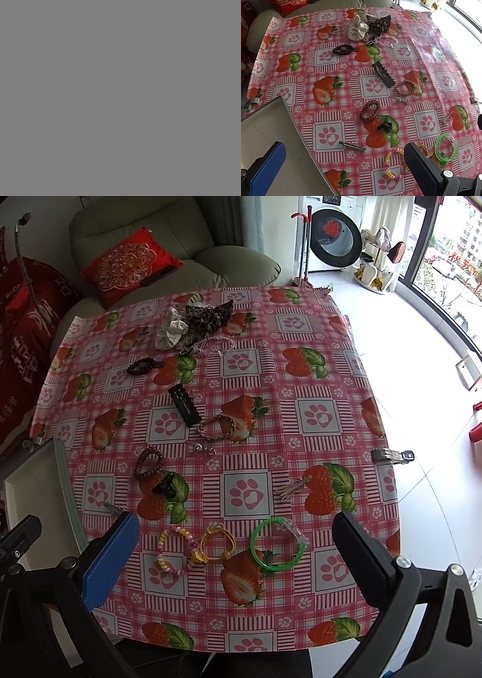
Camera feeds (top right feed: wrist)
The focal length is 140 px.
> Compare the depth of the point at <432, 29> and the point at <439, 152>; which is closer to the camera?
point at <439, 152>
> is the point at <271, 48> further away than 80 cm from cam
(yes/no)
No
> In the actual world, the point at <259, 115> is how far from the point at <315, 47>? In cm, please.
28.0
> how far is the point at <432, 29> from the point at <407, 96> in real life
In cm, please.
39.0
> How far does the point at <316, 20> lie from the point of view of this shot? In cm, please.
50.8
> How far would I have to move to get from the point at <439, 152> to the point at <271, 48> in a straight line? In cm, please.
64.9
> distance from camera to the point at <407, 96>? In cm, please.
37.1
